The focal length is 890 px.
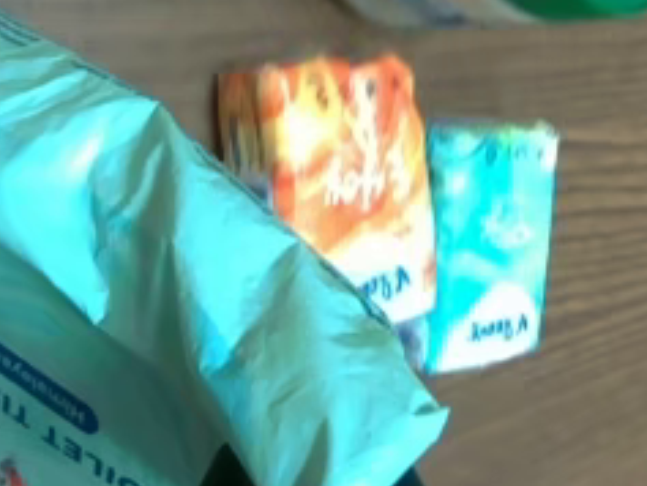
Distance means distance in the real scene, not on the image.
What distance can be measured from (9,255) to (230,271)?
3.0 cm

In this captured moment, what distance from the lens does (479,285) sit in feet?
0.885

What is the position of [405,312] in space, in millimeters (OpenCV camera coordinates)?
(23, 19, 252)

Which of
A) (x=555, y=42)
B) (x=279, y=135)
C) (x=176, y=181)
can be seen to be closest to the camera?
(x=176, y=181)

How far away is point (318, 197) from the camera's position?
22.7 cm

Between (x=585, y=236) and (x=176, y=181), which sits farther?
(x=585, y=236)

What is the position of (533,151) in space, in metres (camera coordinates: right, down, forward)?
(0.066, -0.029, 0.275)

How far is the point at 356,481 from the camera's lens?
0.254 feet

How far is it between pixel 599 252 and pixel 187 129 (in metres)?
0.194

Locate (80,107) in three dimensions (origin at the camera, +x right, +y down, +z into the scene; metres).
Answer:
(-0.027, -0.015, 0.100)

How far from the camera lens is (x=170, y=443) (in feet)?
0.319

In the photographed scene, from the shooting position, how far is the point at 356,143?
233 millimetres

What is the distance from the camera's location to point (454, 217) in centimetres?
25.9

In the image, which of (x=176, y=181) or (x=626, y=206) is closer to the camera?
(x=176, y=181)

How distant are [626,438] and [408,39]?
0.213 meters

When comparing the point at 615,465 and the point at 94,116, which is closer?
the point at 94,116

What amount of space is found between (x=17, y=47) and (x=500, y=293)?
19.5 cm

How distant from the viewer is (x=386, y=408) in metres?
0.080

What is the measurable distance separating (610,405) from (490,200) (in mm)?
152

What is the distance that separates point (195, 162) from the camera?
0.095 m

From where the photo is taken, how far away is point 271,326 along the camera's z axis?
3.27 inches

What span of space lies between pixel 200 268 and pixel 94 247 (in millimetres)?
16

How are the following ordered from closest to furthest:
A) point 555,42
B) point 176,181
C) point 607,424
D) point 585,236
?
point 176,181 < point 555,42 < point 585,236 < point 607,424
